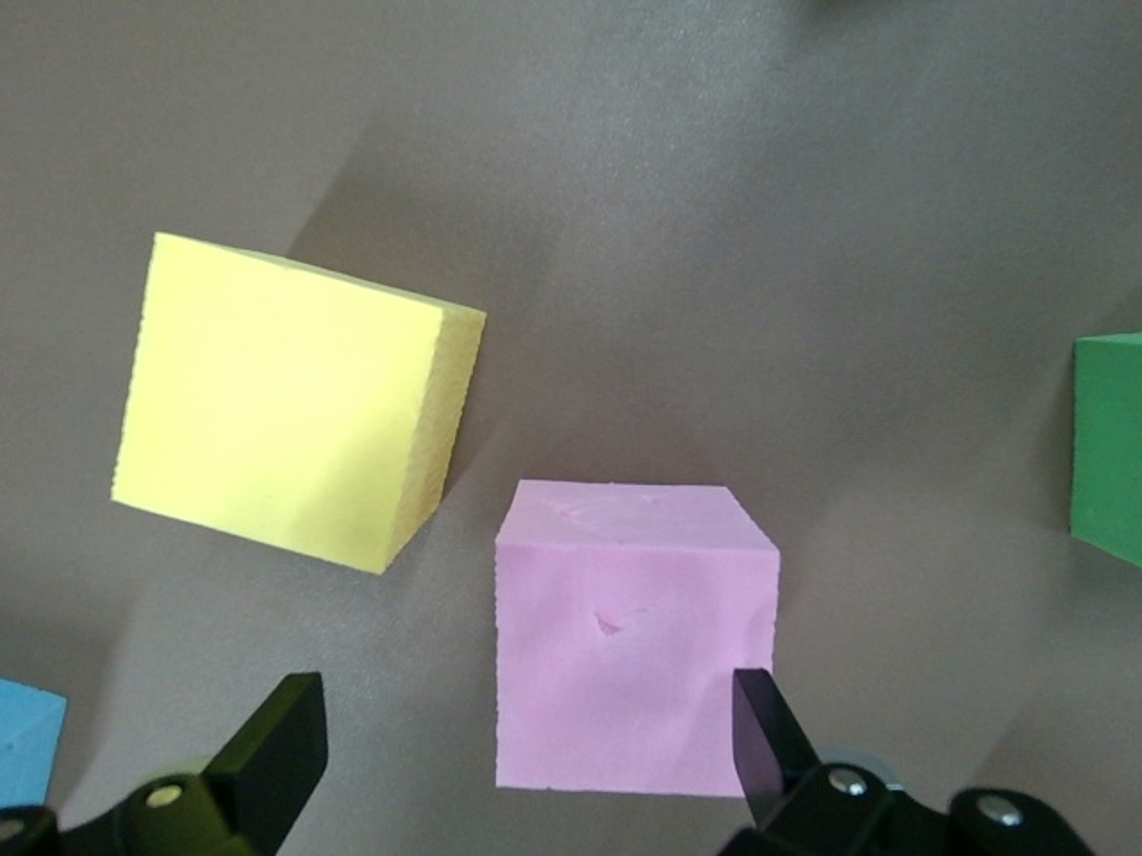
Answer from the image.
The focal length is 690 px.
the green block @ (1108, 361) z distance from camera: 18 cm
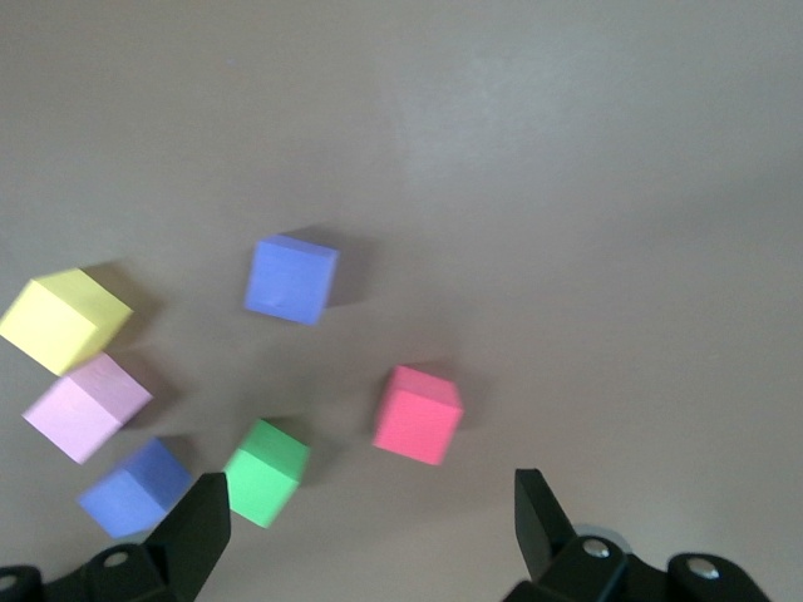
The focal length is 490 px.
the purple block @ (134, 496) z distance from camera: 45 cm
